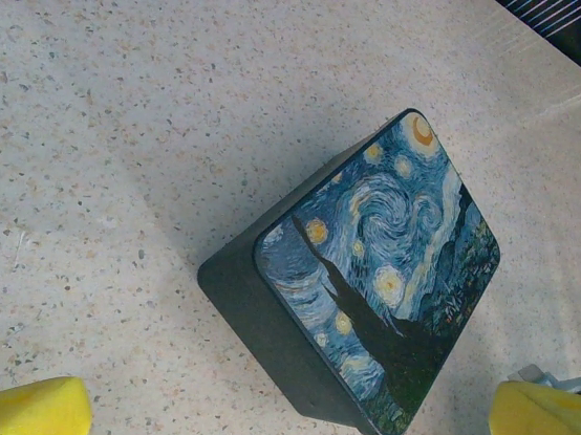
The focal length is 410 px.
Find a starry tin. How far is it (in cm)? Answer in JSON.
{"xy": [351, 287], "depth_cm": 20.9}
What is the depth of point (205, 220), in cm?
25.4
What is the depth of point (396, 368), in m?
0.216
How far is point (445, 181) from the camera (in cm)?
27.2
